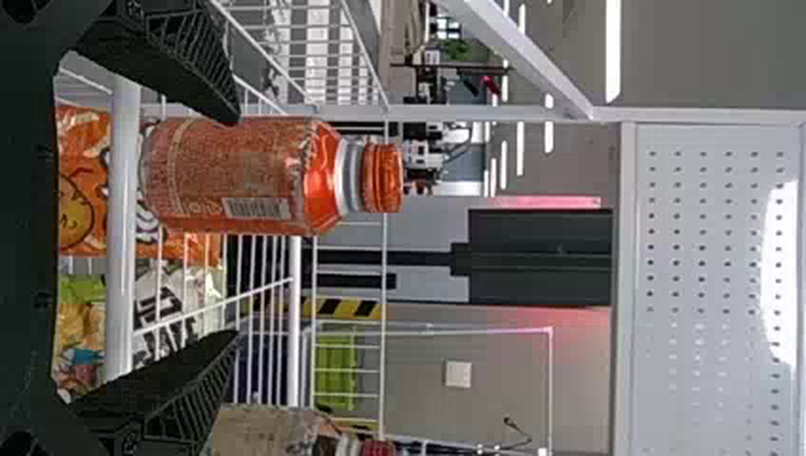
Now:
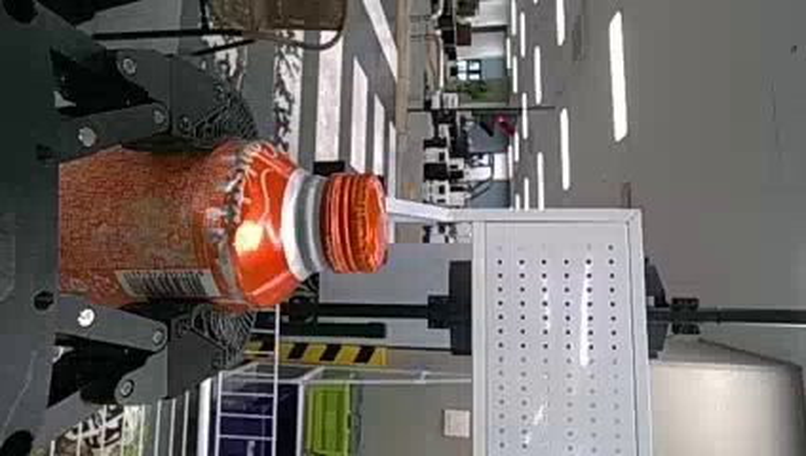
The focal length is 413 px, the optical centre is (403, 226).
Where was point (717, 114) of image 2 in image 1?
[719, 73]
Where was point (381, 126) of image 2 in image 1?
[365, 80]
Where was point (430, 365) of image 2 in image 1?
[435, 319]
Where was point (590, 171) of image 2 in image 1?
[575, 133]
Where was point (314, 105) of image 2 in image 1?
[302, 49]
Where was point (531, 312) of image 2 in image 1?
[685, 224]
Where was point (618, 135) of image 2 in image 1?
[609, 96]
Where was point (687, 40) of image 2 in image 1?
out of view
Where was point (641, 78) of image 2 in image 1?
[637, 37]
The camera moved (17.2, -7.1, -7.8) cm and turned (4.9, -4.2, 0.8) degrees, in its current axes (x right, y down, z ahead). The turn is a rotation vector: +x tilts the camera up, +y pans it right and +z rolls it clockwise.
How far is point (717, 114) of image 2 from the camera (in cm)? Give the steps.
Same point in image 1: (719, 73)
Lens distortion: small
Without the rotation = (719, 73) rotated by (-4.9, 4.2, -0.8) degrees = (758, 99)
Parallax in x = 758 - 717 = 41 px
Pixels from centre = 758 - 403 = 355 px
Depth = (focal length × move right - pixels from centre × move ahead) / parallax = (413 × 17.2 - 355 × (-7.8)) / 41 = (7103.6 - (-2769)) / 41 = 9872.6 / 41 = 240.8 cm
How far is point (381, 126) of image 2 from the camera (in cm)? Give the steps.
Same point in image 1: (365, 80)
Lens distortion: small
Without the rotation = (365, 80) rotated by (-4.9, 4.2, -0.8) degrees = (394, 119)
Parallax in x = 394 - 381 = 13 px
Pixels from centre = 394 - 403 = -9 px
Depth = (focal length × move right - pixels from centre × move ahead) / parallax = (413 × 17.2 - (-9) × (-7.8)) / 13 = (7103.6 - 70.2) / 13 = 7033.4 / 13 = 541.0 cm
